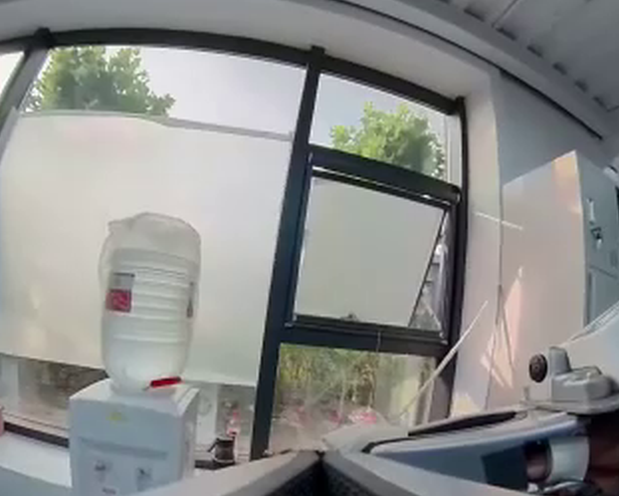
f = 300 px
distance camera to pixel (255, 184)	4.6 feet
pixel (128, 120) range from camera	4.5 feet
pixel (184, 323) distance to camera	2.5 feet
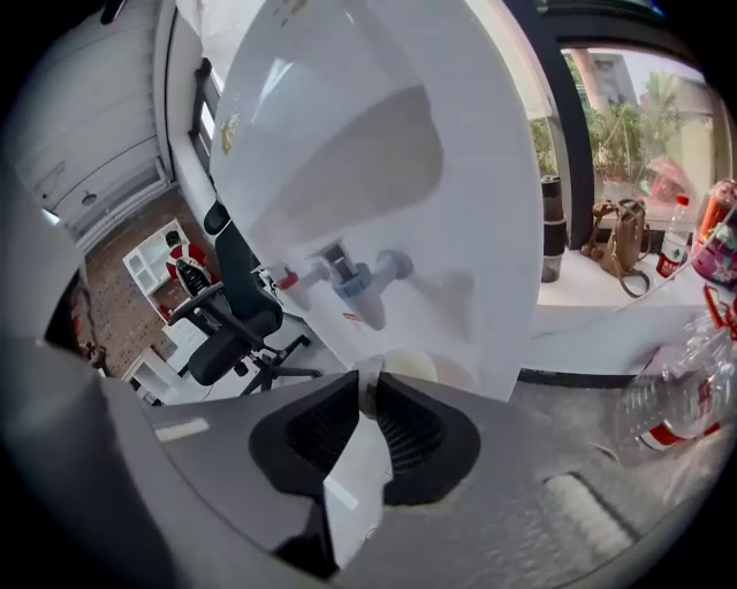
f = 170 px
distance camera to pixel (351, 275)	0.3 feet
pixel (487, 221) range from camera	0.3 feet
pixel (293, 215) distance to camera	0.5 feet
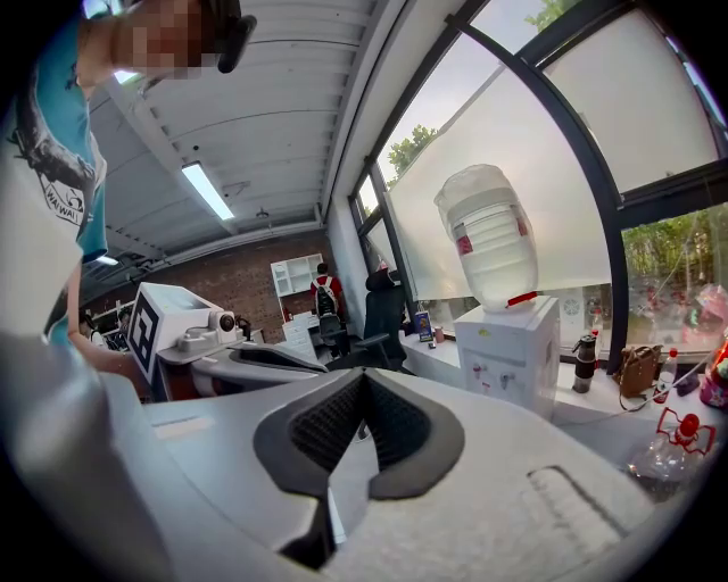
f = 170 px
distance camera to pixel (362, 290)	8.8 feet
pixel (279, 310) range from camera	10.3 feet
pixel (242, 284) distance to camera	9.6 feet
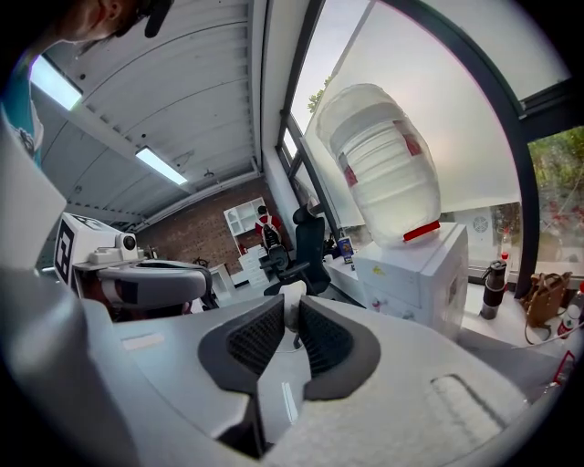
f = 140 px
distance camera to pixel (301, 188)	7.9 feet
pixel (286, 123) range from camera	5.4 feet
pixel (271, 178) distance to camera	9.0 feet
